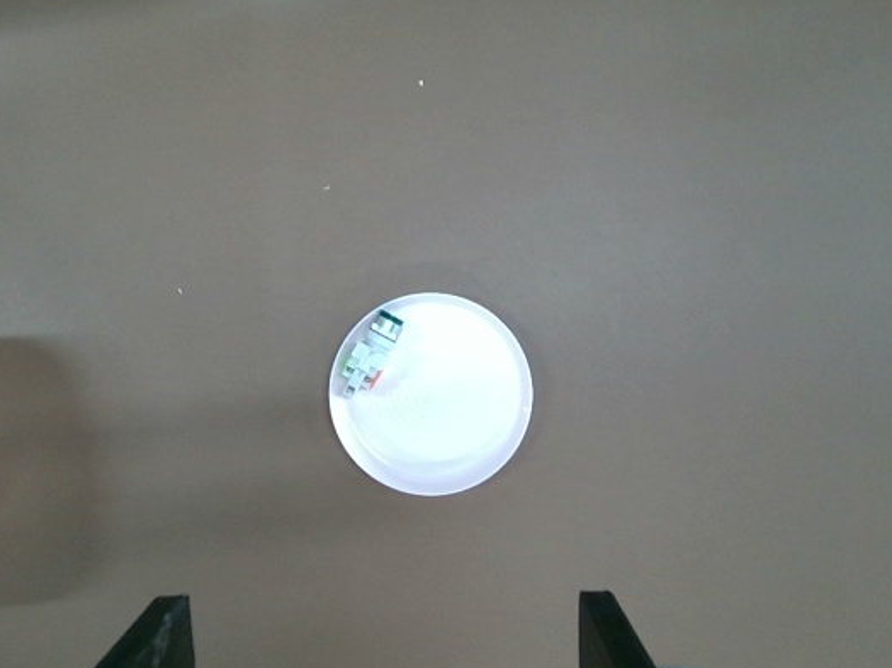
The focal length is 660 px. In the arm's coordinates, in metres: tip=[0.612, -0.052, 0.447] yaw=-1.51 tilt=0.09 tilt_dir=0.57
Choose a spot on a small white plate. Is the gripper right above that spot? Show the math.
Small white plate: at (446, 415)
Spot straight below the gripper: (433, 411)
Offset right in the image ≈ 0.011 m
Offset up in the image ≈ -0.004 m
Image right, in the arm's axes = (cos(yaw), sin(yaw)) = (cos(-1.51), sin(-1.51)) = (0.061, -0.998)
Image up, in the arm's axes = (-sin(yaw), cos(yaw)) = (0.998, 0.061)
Move = offset right · image right + offset up · image up = 0.011 · (0.061, -0.998) + (-0.004) · (0.998, 0.061) = (-0.003, -0.011) m
New position = tip + move = (0.612, -0.052) + (-0.003, -0.011) = (0.609, -0.063) m
Length of the move = √((-0.003)² + (-0.011)²) = 0.011 m
Lined up (within 0.02 m)? 0.011 < 0.02, so yes
